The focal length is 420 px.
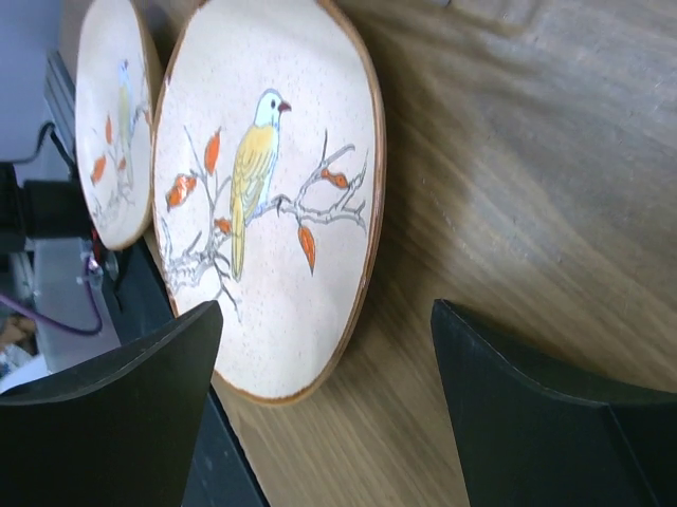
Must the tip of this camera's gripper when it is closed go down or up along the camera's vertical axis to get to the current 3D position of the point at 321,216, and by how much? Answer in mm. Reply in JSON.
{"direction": "up", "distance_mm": 37}

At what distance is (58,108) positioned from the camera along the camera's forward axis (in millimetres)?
557

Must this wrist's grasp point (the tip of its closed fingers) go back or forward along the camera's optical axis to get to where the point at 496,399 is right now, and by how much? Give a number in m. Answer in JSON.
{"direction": "back", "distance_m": 0.063}

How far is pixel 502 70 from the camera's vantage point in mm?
129

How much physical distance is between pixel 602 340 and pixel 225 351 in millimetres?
182

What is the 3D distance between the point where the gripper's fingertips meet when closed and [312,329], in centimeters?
3.9

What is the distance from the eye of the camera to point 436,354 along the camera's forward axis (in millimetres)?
141

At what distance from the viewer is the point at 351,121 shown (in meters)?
0.155

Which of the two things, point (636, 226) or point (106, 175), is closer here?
point (636, 226)

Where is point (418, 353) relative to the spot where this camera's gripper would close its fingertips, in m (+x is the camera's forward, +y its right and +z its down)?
(0.013, 0.036, 0.018)

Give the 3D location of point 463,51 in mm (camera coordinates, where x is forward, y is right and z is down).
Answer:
(137, 41, -68)

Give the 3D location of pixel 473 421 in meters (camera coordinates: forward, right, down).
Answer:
(0.102, 0.033, 0.041)

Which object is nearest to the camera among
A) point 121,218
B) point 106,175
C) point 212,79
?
point 212,79

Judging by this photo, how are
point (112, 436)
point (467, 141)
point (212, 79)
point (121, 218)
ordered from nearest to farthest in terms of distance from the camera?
point (112, 436) → point (467, 141) → point (212, 79) → point (121, 218)

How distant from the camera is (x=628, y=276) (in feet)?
0.359

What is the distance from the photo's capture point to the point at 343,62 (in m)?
0.150

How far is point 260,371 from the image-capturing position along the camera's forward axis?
0.683 feet

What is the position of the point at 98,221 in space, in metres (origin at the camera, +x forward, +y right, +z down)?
(0.392, -0.231, -0.033)

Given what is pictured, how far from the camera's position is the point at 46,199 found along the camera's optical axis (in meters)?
0.404

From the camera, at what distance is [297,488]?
0.229m

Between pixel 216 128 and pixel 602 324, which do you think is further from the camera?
pixel 216 128

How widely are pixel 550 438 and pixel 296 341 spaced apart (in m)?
0.141

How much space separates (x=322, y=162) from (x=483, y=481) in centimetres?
12.8

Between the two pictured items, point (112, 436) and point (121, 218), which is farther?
point (121, 218)

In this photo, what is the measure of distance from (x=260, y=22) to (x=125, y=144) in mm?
228

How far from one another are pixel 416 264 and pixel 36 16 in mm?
657

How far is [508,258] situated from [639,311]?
0.124ft
